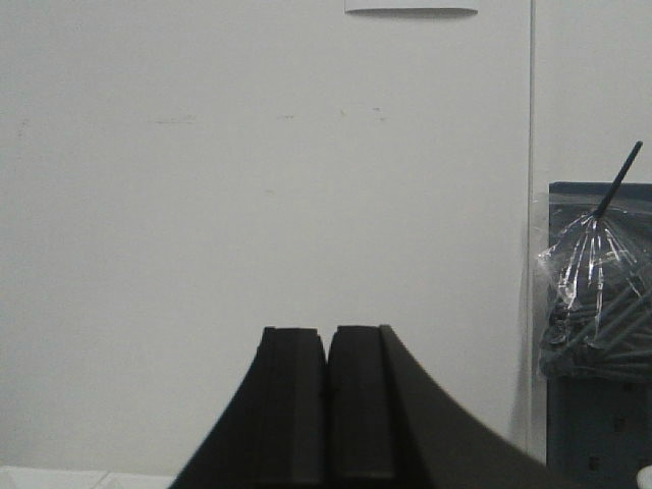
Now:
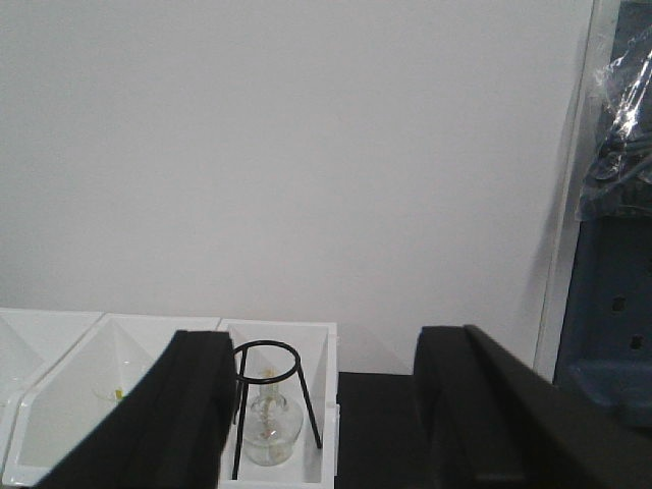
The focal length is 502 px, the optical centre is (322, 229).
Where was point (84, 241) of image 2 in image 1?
[99, 402]
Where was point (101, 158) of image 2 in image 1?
[127, 324]
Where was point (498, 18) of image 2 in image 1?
[456, 215]
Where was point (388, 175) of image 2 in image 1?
hidden
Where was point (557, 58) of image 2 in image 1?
[506, 245]
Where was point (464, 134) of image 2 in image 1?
[437, 304]
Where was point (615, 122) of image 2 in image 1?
[558, 296]
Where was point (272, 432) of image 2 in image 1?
out of view
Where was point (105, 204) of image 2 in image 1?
[124, 365]
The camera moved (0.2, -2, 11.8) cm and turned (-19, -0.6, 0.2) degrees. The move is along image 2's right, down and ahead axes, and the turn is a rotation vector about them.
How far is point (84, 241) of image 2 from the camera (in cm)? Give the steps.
Same point in image 1: (99, 402)
Lens distortion: small
With the camera's turn undone = (99, 402) rotated by (19, 0.6, -0.2) degrees = (118, 229)
Parallax in x = 118 − 84 = 34 px
Pixels from centre = 118 − 322 = -204 px
Depth = (focal length × move right − pixels from centre × move ahead) ÷ parallax = (502 × 0.2 − (-204) × 11.8) ÷ 34 = (100.4 − (-2407.2)) ÷ 34 = 2507.6 ÷ 34 = 73.8 cm
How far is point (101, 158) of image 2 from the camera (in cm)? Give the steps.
Same point in image 1: (127, 324)
Lens distortion: small
With the camera's turn undone = (127, 324) rotated by (19, 0.6, -0.2) degrees = (134, 157)
Parallax in x = 134 − 101 = 33 px
Pixels from centre = 134 − 322 = -188 px
Depth = (focal length × move right − pixels from centre × move ahead) ÷ parallax = (502 × 0.2 − (-188) × 11.8) ÷ 33 = (100.4 − (-2218.4)) ÷ 33 = 2318.8 ÷ 33 = 70.3 cm
